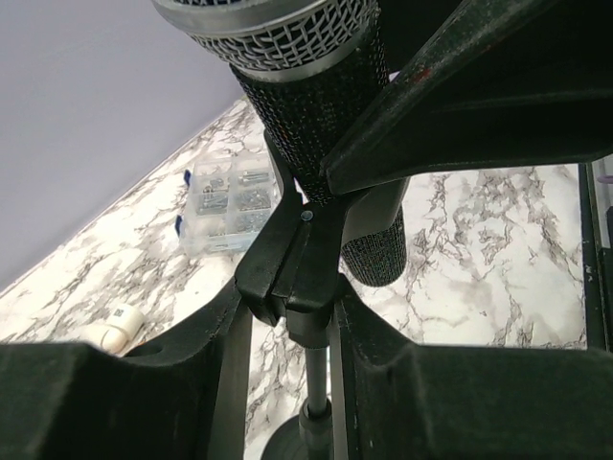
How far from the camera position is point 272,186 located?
2.108 ft

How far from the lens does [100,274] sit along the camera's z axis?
20.77 inches

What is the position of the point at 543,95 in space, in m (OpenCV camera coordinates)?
(0.056, -0.033, 0.089)

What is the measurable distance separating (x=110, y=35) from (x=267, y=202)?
0.35 metres

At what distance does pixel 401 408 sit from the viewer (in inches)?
1.83

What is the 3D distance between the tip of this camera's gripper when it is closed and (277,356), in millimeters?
300

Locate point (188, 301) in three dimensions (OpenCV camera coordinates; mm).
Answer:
(-157, 87, 486)

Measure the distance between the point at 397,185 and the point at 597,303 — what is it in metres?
0.45

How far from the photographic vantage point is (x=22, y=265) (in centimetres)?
54.1

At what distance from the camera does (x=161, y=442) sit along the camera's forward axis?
0.198 ft

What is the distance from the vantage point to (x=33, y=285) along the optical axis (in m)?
0.52

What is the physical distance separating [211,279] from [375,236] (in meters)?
0.37

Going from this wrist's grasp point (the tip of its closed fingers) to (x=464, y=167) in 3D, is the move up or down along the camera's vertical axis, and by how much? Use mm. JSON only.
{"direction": "up", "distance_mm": 39}

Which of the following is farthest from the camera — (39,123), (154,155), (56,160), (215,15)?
(154,155)

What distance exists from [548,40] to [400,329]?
1.280 ft

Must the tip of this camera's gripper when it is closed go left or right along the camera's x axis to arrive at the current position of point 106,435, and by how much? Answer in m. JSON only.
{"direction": "left", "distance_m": 0.017}

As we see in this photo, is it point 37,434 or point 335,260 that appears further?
point 335,260

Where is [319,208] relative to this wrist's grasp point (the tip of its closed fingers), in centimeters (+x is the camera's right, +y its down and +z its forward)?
(1.0, -2.8, -2.0)

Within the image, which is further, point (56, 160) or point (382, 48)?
point (56, 160)

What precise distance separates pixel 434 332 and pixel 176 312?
31.6 centimetres

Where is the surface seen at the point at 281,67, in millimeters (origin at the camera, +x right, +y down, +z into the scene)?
(-6, -35, 79)

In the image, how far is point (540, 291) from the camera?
463 mm

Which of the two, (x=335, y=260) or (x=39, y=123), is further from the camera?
(x=39, y=123)

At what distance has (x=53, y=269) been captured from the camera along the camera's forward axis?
1.776ft

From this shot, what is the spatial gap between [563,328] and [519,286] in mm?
67

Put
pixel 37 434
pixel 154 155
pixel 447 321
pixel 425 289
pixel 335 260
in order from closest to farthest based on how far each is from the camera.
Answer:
1. pixel 37 434
2. pixel 335 260
3. pixel 447 321
4. pixel 425 289
5. pixel 154 155

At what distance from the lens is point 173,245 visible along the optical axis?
56.0 cm
